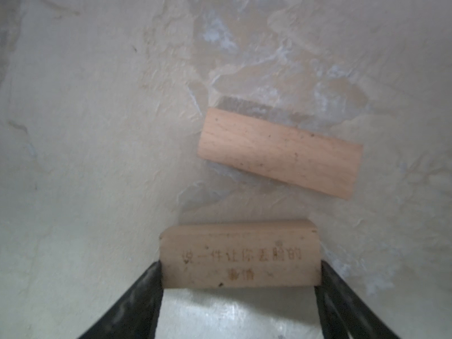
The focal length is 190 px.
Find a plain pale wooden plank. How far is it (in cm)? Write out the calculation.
Pixel: (310, 160)
Edges: (202, 131), (357, 173)
Span in the image = sqrt((357 - 202)**2 + (173 - 131)**2) = 161 px
Real span ~ 7.5 cm
Distance = focal length * real span / span in the image = 190 * 7.5 / 161 = 8.9 cm
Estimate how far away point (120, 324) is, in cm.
6.1
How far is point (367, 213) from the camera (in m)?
0.098
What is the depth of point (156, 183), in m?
0.114
